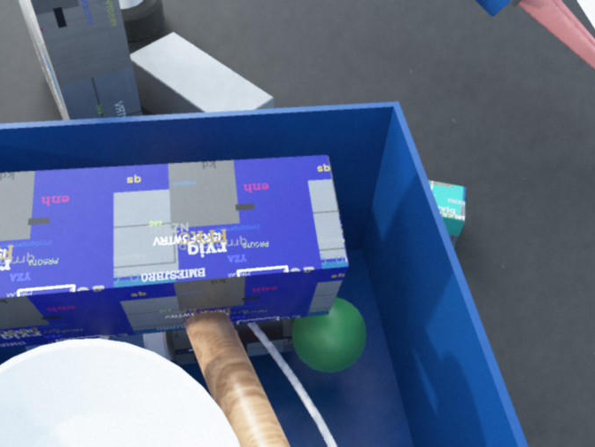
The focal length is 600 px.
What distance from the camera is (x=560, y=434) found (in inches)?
17.55

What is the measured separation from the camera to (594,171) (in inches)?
24.44

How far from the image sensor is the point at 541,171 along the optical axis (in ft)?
2.024

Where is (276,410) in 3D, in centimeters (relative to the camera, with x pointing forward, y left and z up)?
(44.6, 1.5, -13.8)

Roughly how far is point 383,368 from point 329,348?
9.5cm

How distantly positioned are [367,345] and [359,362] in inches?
0.65

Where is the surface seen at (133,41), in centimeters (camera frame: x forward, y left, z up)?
(71.1, 19.1, 21.2)

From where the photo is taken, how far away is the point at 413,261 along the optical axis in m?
0.397

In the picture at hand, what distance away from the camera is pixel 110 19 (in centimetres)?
44.7

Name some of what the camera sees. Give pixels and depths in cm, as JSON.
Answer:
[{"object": "box", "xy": [145, 247], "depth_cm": 30.2}, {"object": "ball", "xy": [330, 338], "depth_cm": 39.3}]

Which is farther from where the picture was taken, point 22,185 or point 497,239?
point 497,239

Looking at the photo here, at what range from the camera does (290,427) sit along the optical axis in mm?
438

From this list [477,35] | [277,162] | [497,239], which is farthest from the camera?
[477,35]

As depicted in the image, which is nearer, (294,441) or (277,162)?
(277,162)

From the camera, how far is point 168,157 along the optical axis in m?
0.417

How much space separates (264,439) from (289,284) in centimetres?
8.1

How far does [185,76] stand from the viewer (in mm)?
592

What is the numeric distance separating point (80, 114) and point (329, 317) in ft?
0.872
